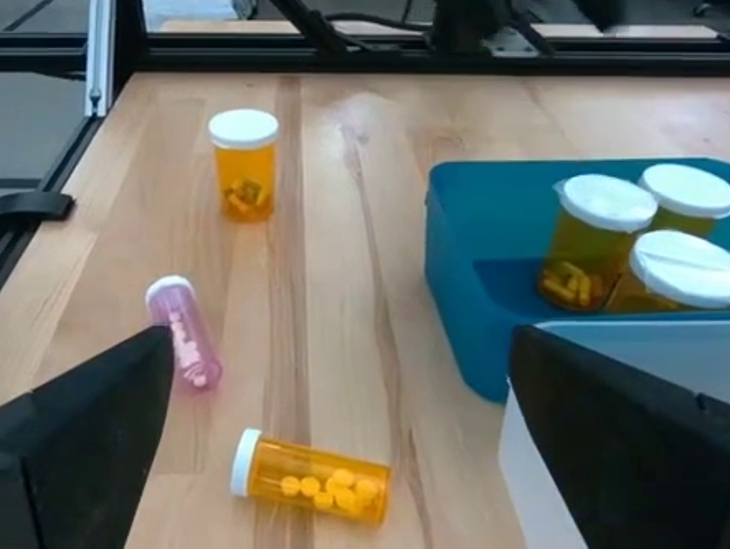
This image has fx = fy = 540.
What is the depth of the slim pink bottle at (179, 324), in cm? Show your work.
Physical size ≈ 6.4 cm
Opposite edges: (163, 278), (202, 389)
Size in the image = √((202 - 163)² + (389 - 278)²) = 118 px
Depth = focal length × physical size / size in the image = 540 × 6.4 / 118 = 29.3 cm
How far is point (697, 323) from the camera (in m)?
0.213
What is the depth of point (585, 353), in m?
0.089
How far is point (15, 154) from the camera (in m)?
2.115
